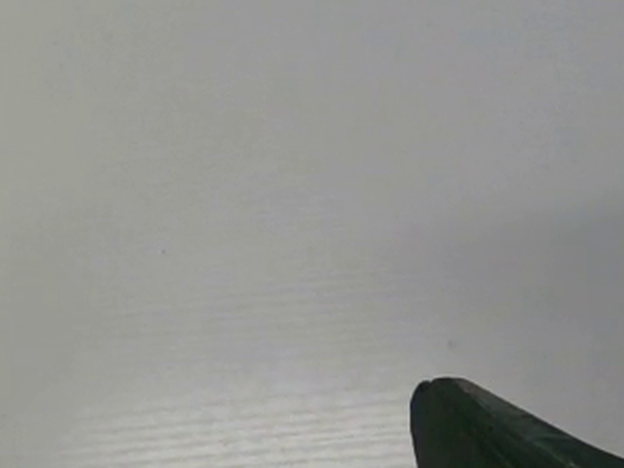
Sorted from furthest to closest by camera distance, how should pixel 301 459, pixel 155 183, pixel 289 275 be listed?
pixel 155 183, pixel 289 275, pixel 301 459

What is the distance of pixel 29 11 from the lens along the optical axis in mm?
493

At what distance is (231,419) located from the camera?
0.389 m

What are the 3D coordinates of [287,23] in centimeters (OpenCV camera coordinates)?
(-1.5, -10.6, 44.6)

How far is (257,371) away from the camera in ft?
1.289

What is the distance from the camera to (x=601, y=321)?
1.203 ft

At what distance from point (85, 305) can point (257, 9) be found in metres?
0.176

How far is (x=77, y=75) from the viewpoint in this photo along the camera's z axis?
47.0 cm

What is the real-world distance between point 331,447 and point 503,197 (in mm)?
132

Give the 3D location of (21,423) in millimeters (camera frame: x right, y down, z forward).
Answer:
(-146, 95, 413)

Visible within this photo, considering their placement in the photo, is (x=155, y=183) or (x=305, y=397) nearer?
(x=305, y=397)

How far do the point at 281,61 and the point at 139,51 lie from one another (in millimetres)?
82

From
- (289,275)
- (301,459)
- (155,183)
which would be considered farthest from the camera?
(155,183)

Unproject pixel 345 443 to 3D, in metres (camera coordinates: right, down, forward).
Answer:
(0.013, 0.090, 0.374)

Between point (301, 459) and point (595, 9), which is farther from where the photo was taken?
point (595, 9)

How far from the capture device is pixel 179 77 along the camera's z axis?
45.3 centimetres

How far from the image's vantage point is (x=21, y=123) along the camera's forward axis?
47.0 centimetres

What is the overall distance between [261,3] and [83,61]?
10.4 centimetres

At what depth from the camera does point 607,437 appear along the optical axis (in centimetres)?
35.2

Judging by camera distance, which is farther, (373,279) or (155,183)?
(155,183)

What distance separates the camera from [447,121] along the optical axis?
16.11 inches

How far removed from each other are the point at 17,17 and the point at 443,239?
28.3cm

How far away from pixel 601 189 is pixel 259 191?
150 millimetres
